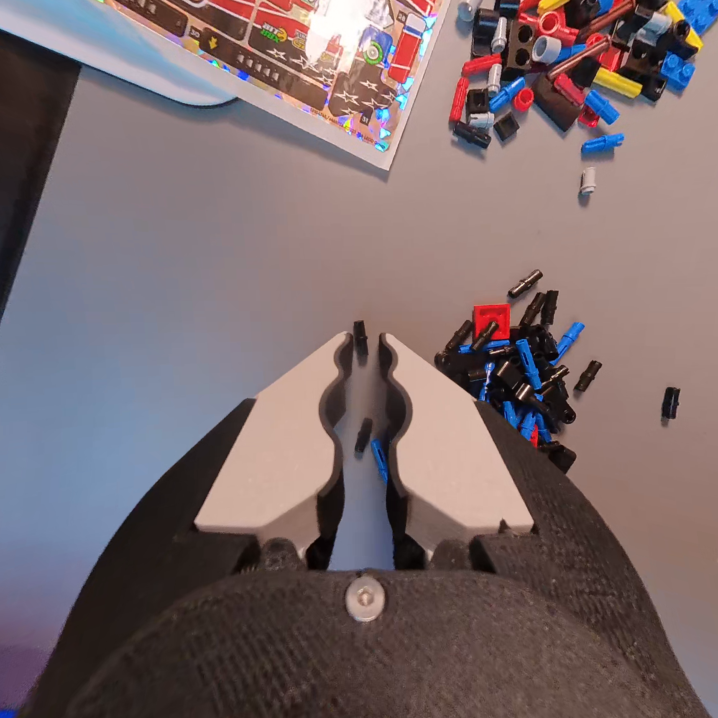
Prompt: the depth at the spot at pixel (58, 549)?
Response: 0.163 metres, roughly.

Prompt: How far does the spot at pixel (417, 36) lie from the point of view of this shot?
Response: Approximately 0.140 metres.

Prompt: What's the distance from my viewpoint to the spot at pixel (546, 433)?
Response: That's 0.163 metres.

Prompt: distance from camera to the spot at pixel (103, 368)?
Response: Roughly 0.152 metres from the viewpoint.

Prompt: Range to the spot at pixel (660, 386)?
Response: I'd estimate 0.170 metres.

